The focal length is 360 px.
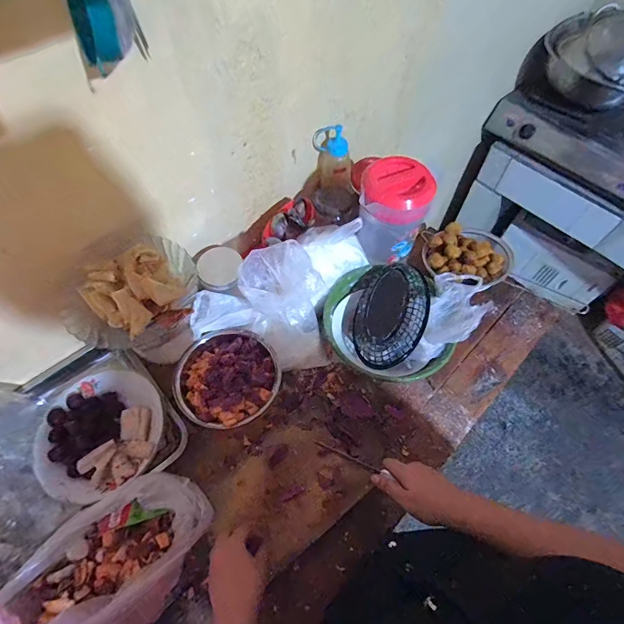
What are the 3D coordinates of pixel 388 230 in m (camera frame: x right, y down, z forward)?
(0.140, -0.150, 0.668)

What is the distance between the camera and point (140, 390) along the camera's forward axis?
636 mm

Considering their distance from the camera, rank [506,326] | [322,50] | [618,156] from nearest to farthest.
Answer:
1. [322,50]
2. [506,326]
3. [618,156]

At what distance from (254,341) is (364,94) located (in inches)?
23.26

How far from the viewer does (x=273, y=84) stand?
2.079ft

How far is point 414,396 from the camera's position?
671 millimetres

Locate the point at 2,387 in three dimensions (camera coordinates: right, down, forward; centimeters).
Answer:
(-50.6, 12.3, 60.0)

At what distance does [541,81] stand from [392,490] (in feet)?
4.749

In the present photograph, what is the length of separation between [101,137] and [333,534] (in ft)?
2.183

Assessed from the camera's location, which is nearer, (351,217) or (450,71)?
(351,217)

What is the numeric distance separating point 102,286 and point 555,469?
1.590 metres

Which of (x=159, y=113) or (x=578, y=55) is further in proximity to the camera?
(x=578, y=55)

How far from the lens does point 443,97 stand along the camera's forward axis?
144.1 centimetres

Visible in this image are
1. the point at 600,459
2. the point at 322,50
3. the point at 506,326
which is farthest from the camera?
the point at 600,459

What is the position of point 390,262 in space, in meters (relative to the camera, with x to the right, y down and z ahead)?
(0.162, -0.103, 0.753)

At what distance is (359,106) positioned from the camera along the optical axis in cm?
80.8

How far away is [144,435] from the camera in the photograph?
0.597 m

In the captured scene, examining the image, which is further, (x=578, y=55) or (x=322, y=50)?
(x=578, y=55)

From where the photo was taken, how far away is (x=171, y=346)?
697 millimetres

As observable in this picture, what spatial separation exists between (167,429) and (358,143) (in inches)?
29.31

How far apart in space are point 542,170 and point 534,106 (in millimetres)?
216

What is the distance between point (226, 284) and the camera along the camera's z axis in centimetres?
69.8

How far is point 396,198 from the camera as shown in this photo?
62.3cm
